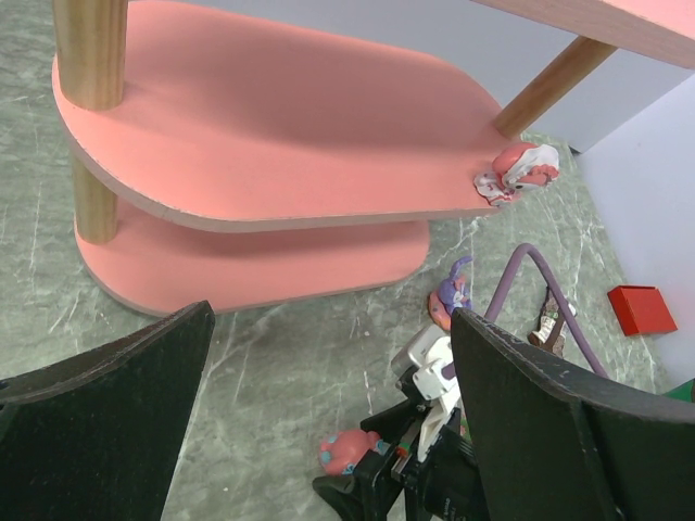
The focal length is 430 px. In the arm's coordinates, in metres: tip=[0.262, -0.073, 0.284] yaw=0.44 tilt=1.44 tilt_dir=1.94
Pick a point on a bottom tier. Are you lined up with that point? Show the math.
Bottom tier: at (160, 266)
Going straight down, the gripper lands at: (192, 429)
Offset right in the picture ≈ -0.058 m
Offset up in the picture ≈ 0.128 m
Picture right, in the arm's axes = (cos(yaw), sin(yaw)) = (cos(0.44), sin(0.44)) = (0.905, 0.426)
Picture up, in the arm's axes = (-sin(yaw), cos(yaw)) = (-0.426, 0.905)
Move = offset right × picture right + offset up × picture up = -0.058 × (0.905, 0.426) + 0.128 × (-0.426, 0.905) = (-0.107, 0.091) m
New position = tip + move = (0.262, -0.073) + (-0.107, 0.091) = (0.155, 0.018) m
Length of the move = √((-0.107)² + 0.091²) = 0.140 m
Lined up (within 0.02 m)? 0.140 ≥ 0.02, so no
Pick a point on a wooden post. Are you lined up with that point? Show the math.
Wooden post: at (584, 53)
Going straight down, the gripper lands at: (192, 429)
Offset right in the picture ≈ 0.209 m
Offset up in the picture ≈ 0.265 m
Picture right, in the arm's axes = (cos(yaw), sin(yaw)) = (cos(0.44), sin(0.44)) = (0.905, 0.426)
Picture up, in the arm's axes = (-sin(yaw), cos(yaw)) = (-0.426, 0.905)
Move = offset right × picture right + offset up × picture up = 0.209 × (0.905, 0.426) + 0.265 × (-0.426, 0.905) = (0.076, 0.329) m
New position = tip + move = (0.262, -0.073) + (0.076, 0.329) = (0.338, 0.256) m
Length of the move = √(0.076² + 0.329²) = 0.338 m
Lined up (within 0.02 m)? 0.338 ≥ 0.02, so no
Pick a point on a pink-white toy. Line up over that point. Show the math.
Pink-white toy: at (527, 167)
Going straight down, the gripper lands at: (192, 429)
Offset right in the picture ≈ 0.169 m
Offset up in the picture ≈ 0.165 m
Picture right, in the arm's axes = (cos(yaw), sin(yaw)) = (cos(0.44), sin(0.44)) = (0.905, 0.426)
Picture up, in the arm's axes = (-sin(yaw), cos(yaw)) = (-0.426, 0.905)
Move = offset right × picture right + offset up × picture up = 0.169 × (0.905, 0.426) + 0.165 × (-0.426, 0.905) = (0.083, 0.221) m
New position = tip + move = (0.262, -0.073) + (0.083, 0.221) = (0.345, 0.148) m
Length of the move = √(0.083² + 0.221²) = 0.236 m
Lined up already (within 0.02 m)? 0.236 ≥ 0.02, so no
